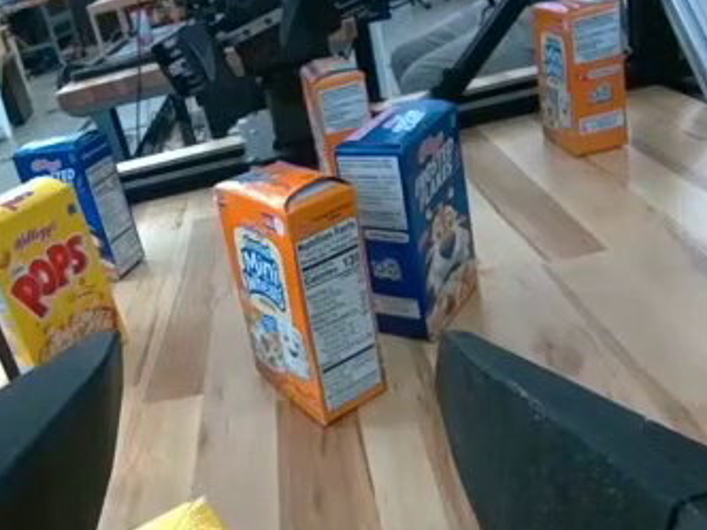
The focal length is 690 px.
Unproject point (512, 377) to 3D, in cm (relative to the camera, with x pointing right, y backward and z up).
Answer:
(1.9, -9.2, -1.4)

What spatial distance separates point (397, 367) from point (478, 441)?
12.13 inches

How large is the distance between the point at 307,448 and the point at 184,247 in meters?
0.30

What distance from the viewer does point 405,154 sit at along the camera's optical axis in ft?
1.21

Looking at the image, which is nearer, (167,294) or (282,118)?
(167,294)

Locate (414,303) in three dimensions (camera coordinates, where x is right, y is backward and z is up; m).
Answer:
(0.032, -0.404, -0.021)

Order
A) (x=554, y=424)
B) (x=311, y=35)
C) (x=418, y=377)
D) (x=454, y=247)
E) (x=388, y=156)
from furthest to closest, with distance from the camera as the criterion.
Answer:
(x=311, y=35) > (x=454, y=247) > (x=418, y=377) > (x=388, y=156) > (x=554, y=424)

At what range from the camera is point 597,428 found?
0.08 metres

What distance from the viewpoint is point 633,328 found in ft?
1.32

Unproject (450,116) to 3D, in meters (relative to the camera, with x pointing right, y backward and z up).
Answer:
(0.054, -0.411, 0.086)

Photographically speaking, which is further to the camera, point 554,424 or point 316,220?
point 316,220

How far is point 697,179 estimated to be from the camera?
0.55 m

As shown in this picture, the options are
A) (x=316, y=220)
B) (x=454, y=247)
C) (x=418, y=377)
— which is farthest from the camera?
(x=454, y=247)

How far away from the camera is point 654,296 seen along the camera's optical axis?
0.43 m

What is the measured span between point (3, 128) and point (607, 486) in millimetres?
4753

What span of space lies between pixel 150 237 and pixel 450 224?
0.34 meters

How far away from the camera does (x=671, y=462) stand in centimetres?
7.2

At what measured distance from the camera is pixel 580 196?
1.840ft

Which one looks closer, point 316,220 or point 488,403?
point 488,403

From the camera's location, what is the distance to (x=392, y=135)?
379 mm

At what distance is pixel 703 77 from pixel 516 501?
70.2 cm

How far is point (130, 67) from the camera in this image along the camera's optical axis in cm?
175.3

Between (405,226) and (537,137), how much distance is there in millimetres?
357
